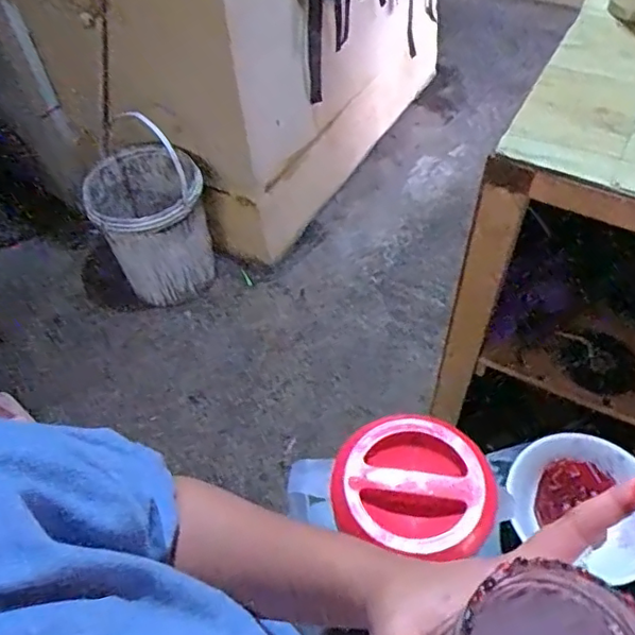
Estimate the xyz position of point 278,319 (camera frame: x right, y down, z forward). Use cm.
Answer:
(-11.1, 0.5, 179.2)

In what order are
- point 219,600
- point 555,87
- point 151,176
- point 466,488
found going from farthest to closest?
point 151,176 > point 555,87 > point 466,488 > point 219,600

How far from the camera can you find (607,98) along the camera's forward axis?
0.645 metres

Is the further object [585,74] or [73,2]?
[73,2]

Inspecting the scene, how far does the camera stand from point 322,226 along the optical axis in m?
2.010

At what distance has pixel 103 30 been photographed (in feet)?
5.254

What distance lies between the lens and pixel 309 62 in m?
1.643

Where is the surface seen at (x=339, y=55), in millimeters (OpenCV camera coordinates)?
(60, -718, 1708)

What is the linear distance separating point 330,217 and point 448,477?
160.1 centimetres

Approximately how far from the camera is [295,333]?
1.748m

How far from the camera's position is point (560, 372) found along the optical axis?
83.8 centimetres

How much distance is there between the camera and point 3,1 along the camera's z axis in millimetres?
1663

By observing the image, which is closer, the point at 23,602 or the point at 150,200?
the point at 23,602

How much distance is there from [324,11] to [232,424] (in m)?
1.066

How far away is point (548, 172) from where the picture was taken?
58.7 cm

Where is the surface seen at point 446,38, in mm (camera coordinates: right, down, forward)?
(540, -1166, 2606)

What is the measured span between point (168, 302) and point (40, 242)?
21.63 inches

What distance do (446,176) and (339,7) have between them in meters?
0.727

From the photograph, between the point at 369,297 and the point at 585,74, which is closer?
the point at 585,74

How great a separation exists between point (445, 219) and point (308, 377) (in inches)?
27.79

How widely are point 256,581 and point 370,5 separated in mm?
1605

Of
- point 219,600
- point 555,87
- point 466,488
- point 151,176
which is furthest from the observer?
point 151,176

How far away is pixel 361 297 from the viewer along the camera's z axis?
6.039 feet
